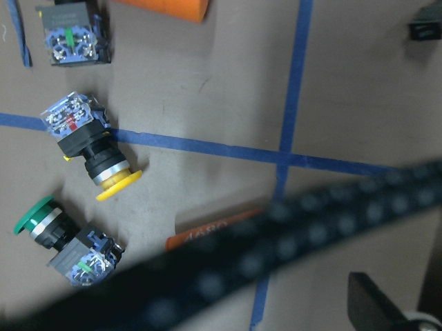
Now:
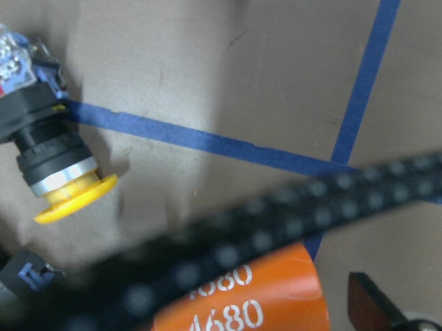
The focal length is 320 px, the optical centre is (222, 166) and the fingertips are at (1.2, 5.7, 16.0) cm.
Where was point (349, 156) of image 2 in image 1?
[291, 146]
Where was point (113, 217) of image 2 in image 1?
[142, 198]
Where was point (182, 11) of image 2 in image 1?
[172, 69]
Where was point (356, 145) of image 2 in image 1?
[294, 139]
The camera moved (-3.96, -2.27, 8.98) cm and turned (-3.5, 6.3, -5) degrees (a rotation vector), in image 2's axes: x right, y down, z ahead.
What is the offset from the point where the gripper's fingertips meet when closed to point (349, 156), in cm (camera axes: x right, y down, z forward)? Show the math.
Match in image 1: (291, 146)
Lens distortion: small
Corrected for the turn = (291, 146) rotated by (3.5, -6.3, 5) degrees = (257, 131)
Disparity in x = 257 − 349 = -92 px
Pixels from centre = 257 − 222 = 35 px
Depth = (focal length × move right − pixels from centre × move ahead) ÷ disparity = (320 × (-3.96) − 35 × 8.98) ÷ (-92) = (-1267.2 − 314.3) ÷ (-92) = -1581.5 ÷ (-92) = 17.2 cm
Right of the camera = (x − centre x) × depth ÷ focal length = (349 − 222) × 17.2 ÷ 320 = 6.8 cm
Down from the camera = (y − centre y) × depth ÷ focal length = (156 − 166) × 17.2 ÷ 320 = -0.5 cm
Offset = (right, down, depth) − fingertips = (6.8, -0.5, 17.2) − (1.2, 5.7, 16.0) = (5.6, -6.2, 1.2) cm
Between the fingers? no
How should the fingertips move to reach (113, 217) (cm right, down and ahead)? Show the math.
Match in image 1: (142, 198)
Lens distortion: small
Corrected for the turn = (142, 198) rotated by (3.5, -6.3, 5) degrees = (102, 170)
Disparity in y = 170 − 217 = -47 px
Pixels from centre = 170 − 166 = 4 px
Depth = (focal length × move down − pixels from centre × move ahead) ÷ disparity = (320 × (-2.27) − 4 × 8.98) ÷ (-47) = (-726.4 − 35.92) ÷ (-47) = -762.32 ÷ (-47) = 16.2 cm
Right of the camera = (x − centre x) × depth ÷ focal length = (113 − 222) × 16.2 ÷ 320 = -5.5 cm
Down from the camera = (y − centre y) × depth ÷ focal length = (217 − 166) × 16.2 ÷ 320 = 2.6 cm
Offset = (right, down, depth) − fingertips = (-5.5, 2.6, 16.2) − (1.2, 5.7, 16.0) = (-6.7, -3.1, 0.2) cm
Between the fingers? no
